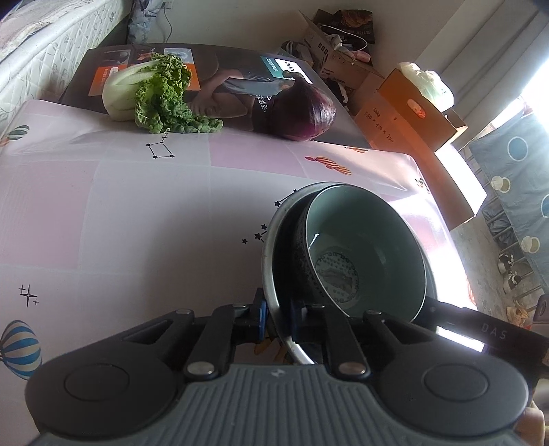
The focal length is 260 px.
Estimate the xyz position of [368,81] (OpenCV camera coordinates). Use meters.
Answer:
(0.505, -0.826, 1.149)

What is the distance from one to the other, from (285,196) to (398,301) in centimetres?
13.5

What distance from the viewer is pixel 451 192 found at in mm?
678

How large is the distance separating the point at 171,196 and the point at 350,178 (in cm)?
20.5

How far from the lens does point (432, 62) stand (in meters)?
0.883

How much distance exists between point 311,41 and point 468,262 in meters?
1.610

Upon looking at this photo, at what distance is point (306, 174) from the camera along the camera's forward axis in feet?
0.864

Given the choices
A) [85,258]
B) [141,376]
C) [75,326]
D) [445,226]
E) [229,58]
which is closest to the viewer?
[141,376]

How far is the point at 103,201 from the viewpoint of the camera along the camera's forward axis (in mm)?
167

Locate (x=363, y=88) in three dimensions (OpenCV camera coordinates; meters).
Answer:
(0.489, -0.802, 1.191)

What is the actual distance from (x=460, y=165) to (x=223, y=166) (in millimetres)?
974

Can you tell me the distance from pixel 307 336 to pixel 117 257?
0.454ft

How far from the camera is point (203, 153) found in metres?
0.228

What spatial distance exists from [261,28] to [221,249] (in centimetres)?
152.2

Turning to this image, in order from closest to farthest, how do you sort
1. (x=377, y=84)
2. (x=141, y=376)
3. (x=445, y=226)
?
(x=141, y=376), (x=445, y=226), (x=377, y=84)

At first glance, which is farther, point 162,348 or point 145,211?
point 145,211

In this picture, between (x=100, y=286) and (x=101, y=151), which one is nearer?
(x=100, y=286)

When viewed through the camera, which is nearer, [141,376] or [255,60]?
[141,376]

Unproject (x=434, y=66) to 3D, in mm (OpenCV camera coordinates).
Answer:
(808, -845, 901)

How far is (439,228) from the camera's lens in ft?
1.088

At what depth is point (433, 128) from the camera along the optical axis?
649 mm

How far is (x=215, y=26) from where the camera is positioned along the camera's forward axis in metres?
1.066

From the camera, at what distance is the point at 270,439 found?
38 millimetres
